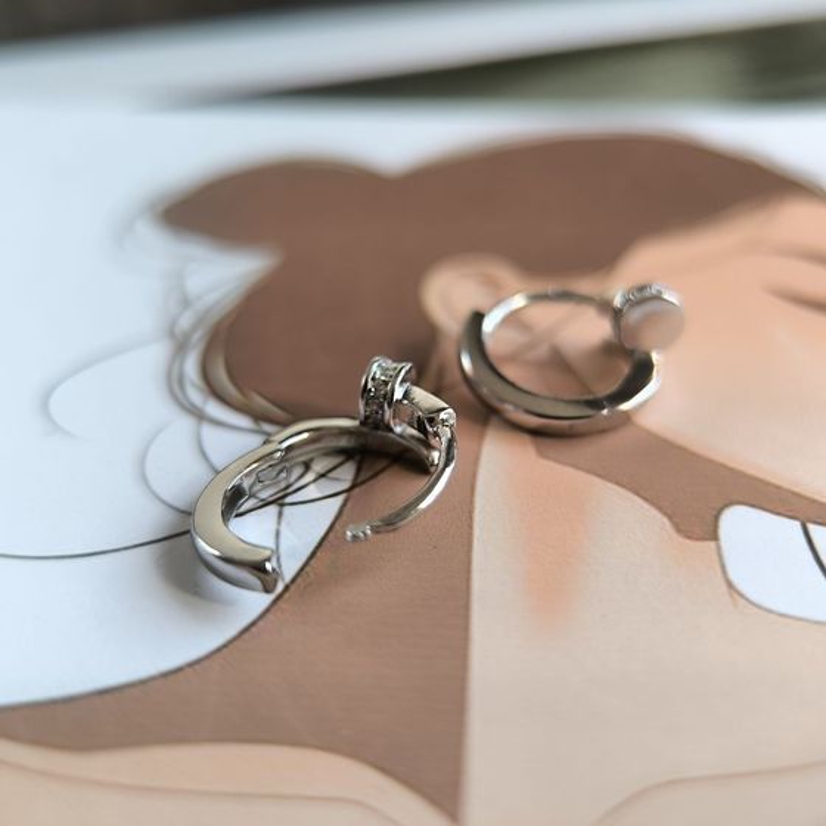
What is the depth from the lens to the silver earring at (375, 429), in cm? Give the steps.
Opposite edges: (209, 571), (443, 401)
True size across the view ≈ 2.1 cm
Apparent size = √((443 - 209)² + (571 - 401)²) = 289 px
Focal length ≈ 760 px
Distance from the camera = focal length × true size / apparent size = 760 × 2.1 / 289 = 5.5 cm
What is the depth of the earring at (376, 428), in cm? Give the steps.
Opposite edges: (209, 572), (445, 401)
True size across the view ≈ 2.1 cm
Apparent size = √((445 - 209)² + (572 - 401)²) = 291 px
Distance from the camera = focal length × true size / apparent size = 760 × 2.1 / 291 = 5.5 cm
